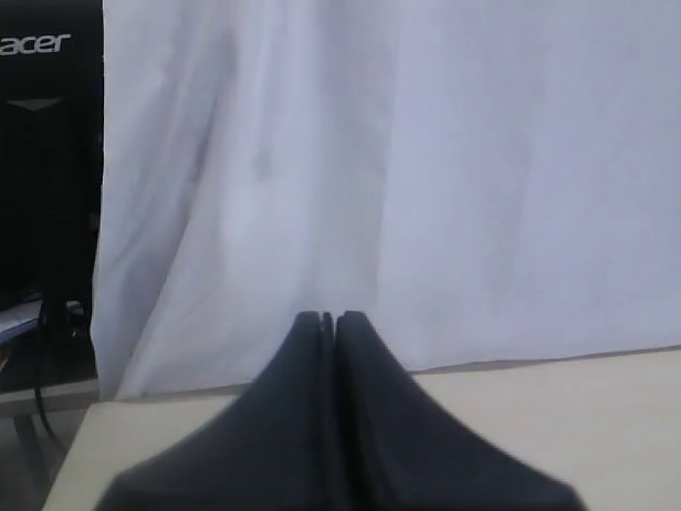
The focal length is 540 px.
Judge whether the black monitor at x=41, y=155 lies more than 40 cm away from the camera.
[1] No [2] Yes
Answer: [2]
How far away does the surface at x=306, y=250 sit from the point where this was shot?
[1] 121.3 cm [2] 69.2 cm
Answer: [2]
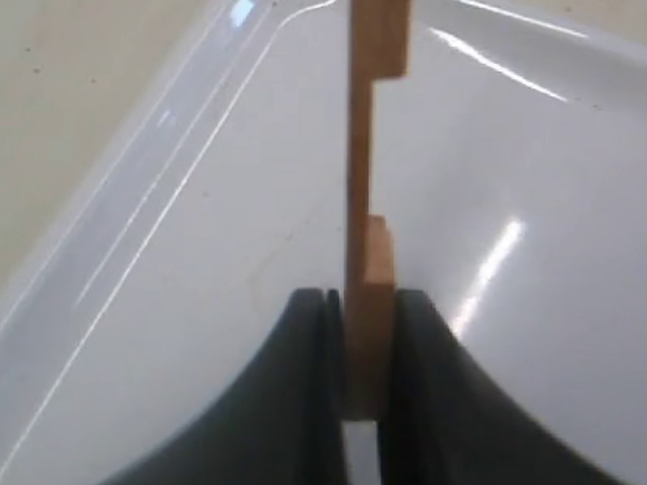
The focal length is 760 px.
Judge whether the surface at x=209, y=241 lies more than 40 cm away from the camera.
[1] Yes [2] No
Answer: [2]
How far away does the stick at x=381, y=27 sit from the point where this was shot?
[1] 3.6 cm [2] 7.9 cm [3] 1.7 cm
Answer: [2]
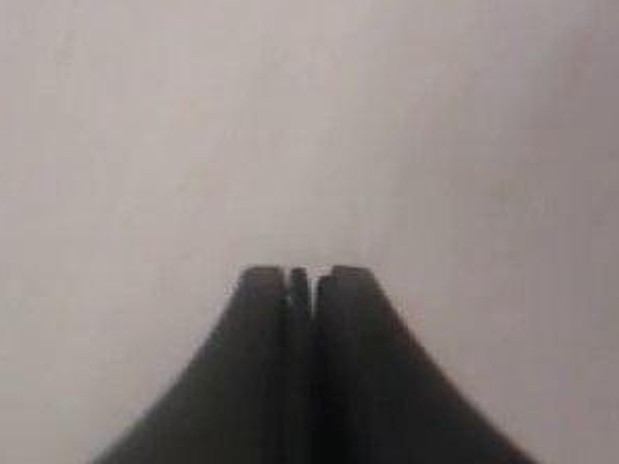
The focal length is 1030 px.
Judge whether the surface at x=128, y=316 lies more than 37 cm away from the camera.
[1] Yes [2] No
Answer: [2]
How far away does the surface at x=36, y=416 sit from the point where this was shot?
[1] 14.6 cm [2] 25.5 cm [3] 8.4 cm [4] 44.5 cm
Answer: [2]
